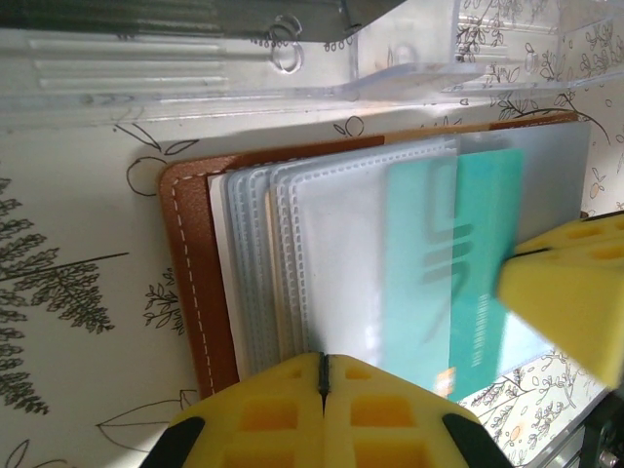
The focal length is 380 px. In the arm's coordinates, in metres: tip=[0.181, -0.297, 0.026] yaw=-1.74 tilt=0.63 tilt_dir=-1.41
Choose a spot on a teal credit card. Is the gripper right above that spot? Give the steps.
Teal credit card: at (451, 207)
Spot straight below the gripper: (292, 348)
Offset right in the image ~ 0.042 m
Offset up in the image ~ 0.037 m
Image right, in the arm's axes = (cos(yaw), sin(yaw)) = (cos(-1.74), sin(-1.74)) = (-0.168, -0.986)
Image up, in the arm's axes = (-sin(yaw), cos(yaw)) = (0.986, -0.168)
Move = offset right * image right + offset up * image up = 0.042 * (-0.168, -0.986) + 0.037 * (0.986, -0.168) = (0.029, -0.048) m
Goal = tip + move = (0.181, -0.297) + (0.029, -0.048) = (0.210, -0.345) m
Length of the move = sqrt(0.029**2 + (-0.048)**2) = 0.056 m
Lined up (within 0.02 m)? 0.056 >= 0.02, so no
